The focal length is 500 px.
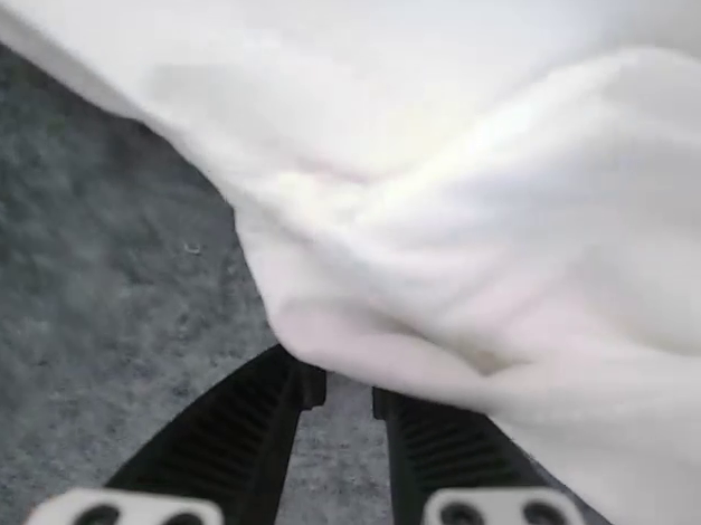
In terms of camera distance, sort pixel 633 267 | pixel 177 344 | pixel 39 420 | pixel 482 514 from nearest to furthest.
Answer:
pixel 482 514
pixel 633 267
pixel 177 344
pixel 39 420

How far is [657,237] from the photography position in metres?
0.09

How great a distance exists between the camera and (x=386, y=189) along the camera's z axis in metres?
0.09

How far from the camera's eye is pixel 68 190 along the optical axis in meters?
0.10

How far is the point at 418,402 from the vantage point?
0.342 feet

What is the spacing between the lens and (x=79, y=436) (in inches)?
5.70

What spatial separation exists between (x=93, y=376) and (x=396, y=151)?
0.10 metres

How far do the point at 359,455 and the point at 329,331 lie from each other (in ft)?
0.17

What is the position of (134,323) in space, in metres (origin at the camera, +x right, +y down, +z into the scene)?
(-0.050, 0.014, 0.118)

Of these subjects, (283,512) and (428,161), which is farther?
(283,512)

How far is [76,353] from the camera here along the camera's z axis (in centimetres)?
12.6

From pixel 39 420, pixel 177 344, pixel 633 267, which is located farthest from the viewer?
pixel 39 420

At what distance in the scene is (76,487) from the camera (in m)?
0.16

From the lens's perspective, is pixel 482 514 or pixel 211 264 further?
pixel 211 264

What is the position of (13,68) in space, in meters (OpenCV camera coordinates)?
(-0.057, -0.033, 0.086)

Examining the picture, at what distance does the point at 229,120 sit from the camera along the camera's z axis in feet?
0.27

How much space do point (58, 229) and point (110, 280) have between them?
0.048 ft

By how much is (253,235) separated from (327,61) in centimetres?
3.6

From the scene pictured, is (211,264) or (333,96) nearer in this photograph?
(333,96)

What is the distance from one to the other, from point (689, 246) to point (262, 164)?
0.08 meters

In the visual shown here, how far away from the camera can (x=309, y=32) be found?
0.08 metres

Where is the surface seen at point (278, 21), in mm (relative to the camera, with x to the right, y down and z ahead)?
(-11, -36, 75)

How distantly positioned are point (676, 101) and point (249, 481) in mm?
91
